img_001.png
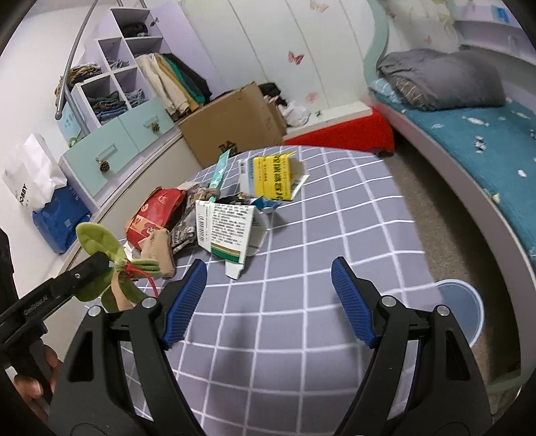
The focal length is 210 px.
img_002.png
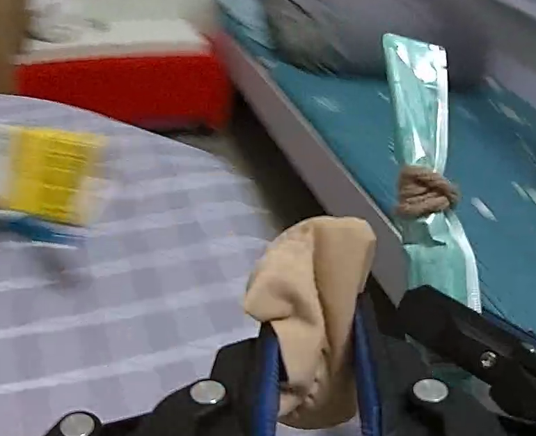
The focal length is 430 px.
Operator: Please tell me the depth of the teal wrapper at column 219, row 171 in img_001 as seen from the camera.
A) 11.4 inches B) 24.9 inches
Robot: A)
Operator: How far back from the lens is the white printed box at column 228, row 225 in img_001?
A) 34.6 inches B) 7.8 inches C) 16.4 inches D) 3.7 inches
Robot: B)
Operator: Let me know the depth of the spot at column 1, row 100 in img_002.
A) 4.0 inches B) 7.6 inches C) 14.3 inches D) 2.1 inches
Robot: C)
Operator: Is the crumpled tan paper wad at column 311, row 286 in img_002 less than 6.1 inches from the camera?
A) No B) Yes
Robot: B)
